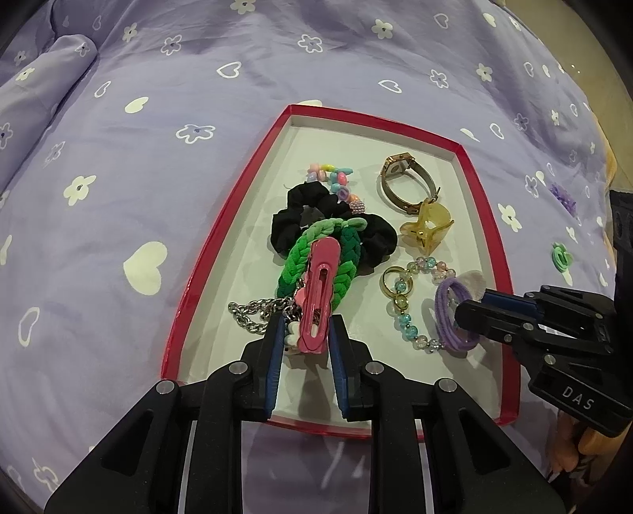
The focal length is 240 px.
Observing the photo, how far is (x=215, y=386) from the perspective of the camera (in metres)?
0.068

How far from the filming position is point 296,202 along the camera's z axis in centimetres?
16.9

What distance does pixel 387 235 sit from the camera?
0.534 feet

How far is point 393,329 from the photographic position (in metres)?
0.144

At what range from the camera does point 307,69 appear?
27.6 centimetres

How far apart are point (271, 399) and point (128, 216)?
0.591 ft

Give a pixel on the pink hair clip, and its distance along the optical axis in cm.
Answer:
[317,292], 12.0 cm

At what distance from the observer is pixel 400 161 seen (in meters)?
0.205

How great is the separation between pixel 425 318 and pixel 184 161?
23.6cm

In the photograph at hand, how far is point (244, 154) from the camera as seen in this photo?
208 mm

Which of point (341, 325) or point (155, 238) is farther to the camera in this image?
point (155, 238)

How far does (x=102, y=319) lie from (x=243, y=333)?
0.336 ft

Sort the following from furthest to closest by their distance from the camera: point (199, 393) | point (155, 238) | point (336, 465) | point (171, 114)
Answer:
point (171, 114) → point (155, 238) → point (336, 465) → point (199, 393)

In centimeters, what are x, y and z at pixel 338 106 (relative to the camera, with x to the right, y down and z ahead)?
(4.2, -19.6, 26.7)

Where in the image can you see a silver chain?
(257, 305)

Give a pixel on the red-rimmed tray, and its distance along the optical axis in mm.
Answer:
[222,221], 153 mm

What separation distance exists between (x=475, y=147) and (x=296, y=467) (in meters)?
0.407

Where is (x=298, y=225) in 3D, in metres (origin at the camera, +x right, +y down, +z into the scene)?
(-0.005, -0.022, 0.157)

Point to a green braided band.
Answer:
(299,255)

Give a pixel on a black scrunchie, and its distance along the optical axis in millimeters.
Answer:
[378, 241], 155 millimeters

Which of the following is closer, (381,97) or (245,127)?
(245,127)

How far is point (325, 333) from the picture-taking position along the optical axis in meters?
0.117
